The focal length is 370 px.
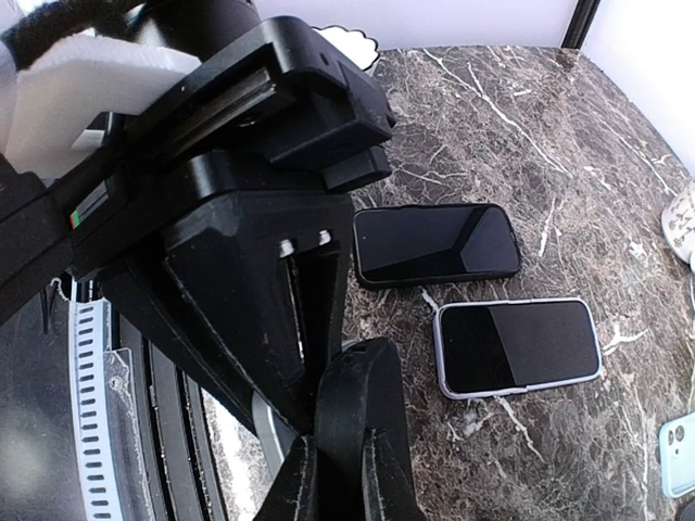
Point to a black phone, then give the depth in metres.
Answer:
(434, 244), 0.312 metres

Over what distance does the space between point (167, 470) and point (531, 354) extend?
0.983ft

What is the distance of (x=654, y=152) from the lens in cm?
40.0

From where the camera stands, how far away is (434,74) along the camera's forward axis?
453 mm

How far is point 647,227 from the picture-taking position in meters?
0.34

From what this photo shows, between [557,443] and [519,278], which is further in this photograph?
[519,278]

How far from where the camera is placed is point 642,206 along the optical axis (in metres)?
0.35

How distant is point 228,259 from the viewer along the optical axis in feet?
0.23

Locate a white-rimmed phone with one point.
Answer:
(518, 345)

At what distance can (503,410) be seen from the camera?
0.26 metres

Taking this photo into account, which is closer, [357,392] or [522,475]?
[357,392]

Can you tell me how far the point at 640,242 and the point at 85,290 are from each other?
0.59 metres

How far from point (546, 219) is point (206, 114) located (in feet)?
1.19

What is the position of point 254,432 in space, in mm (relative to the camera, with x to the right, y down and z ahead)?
(-24, 50, 100)

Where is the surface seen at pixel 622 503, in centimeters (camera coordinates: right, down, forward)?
(24.4, 20.7, 20.5)

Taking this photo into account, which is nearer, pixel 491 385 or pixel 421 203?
pixel 491 385

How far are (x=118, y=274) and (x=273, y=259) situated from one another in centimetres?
4.1

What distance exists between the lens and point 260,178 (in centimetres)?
7.8

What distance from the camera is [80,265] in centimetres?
8.8
